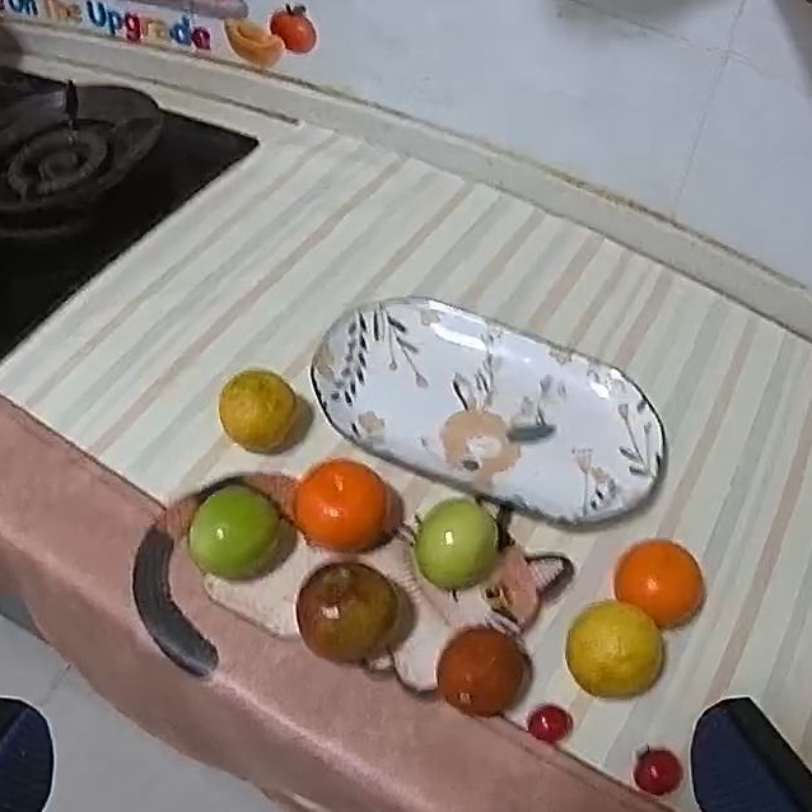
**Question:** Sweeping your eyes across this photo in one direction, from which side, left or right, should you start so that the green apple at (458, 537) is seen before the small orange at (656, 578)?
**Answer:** Left

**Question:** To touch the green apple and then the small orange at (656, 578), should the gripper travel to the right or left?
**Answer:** Right

